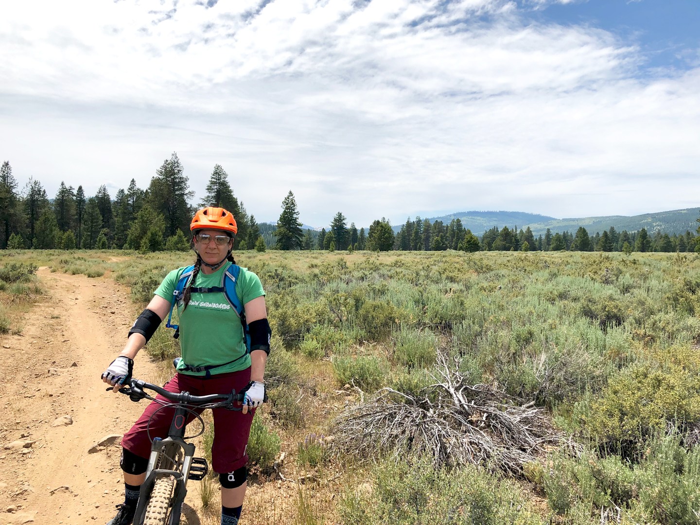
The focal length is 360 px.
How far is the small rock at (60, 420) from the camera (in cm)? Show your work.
Endpoints: (51, 424), (73, 421)
Physical size ≈ 29.2 cm
Size in the image = √((73 − 51)² + (424 − 421)²) = 22 px
Depth = focal length × physical size / size in the image = 360 × 29.2 / 22 = 477.8 cm
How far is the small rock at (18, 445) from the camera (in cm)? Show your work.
Endpoints: (4, 445), (33, 442)
Physical size ≈ 34.5 cm
Size in the image = √((33 − 4)² + (445 − 442)²) = 29 px
Depth = focal length × physical size / size in the image = 360 × 34.5 / 29 = 428.3 cm
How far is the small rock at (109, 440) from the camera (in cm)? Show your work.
Endpoints: (97, 445), (122, 435)
Physical size ≈ 32.3 cm
Size in the image = √((122 − 97)² + (445 − 435)²) = 27 px
Depth = focal length × physical size / size in the image = 360 × 32.3 / 27 = 430.7 cm
